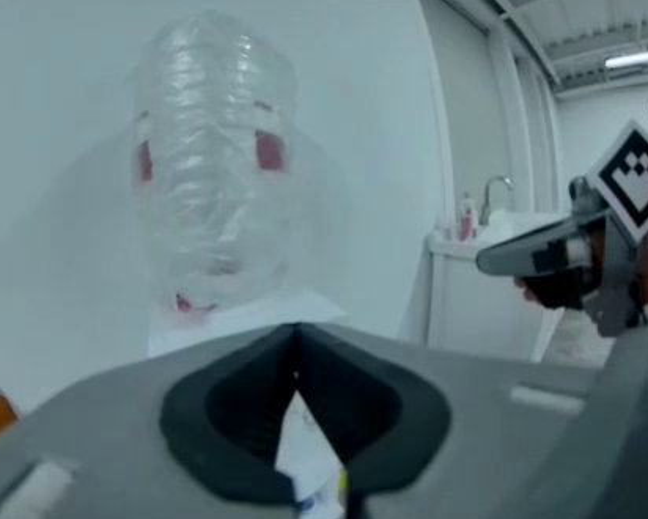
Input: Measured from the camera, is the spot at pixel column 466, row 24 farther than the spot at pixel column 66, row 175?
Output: Yes.
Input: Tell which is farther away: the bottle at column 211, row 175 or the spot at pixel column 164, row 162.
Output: The bottle at column 211, row 175.
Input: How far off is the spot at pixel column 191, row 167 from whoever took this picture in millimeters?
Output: 287 millimeters.
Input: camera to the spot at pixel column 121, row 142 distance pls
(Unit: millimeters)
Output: 404 millimeters.
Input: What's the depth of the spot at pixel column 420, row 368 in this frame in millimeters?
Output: 76 millimeters.
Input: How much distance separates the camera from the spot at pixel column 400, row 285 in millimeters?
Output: 1047 millimeters.
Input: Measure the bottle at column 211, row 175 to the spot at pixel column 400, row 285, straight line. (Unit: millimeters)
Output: 922 millimeters.
